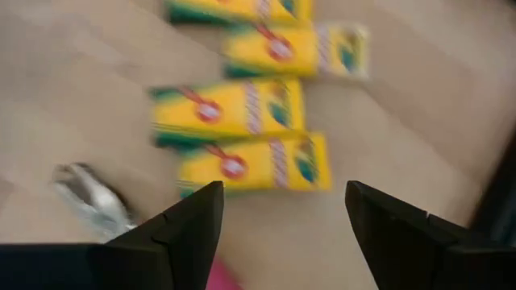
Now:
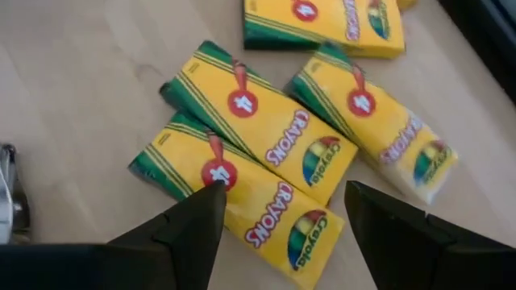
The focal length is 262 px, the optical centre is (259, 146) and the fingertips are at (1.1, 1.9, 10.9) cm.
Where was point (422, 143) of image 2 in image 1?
[336, 45]
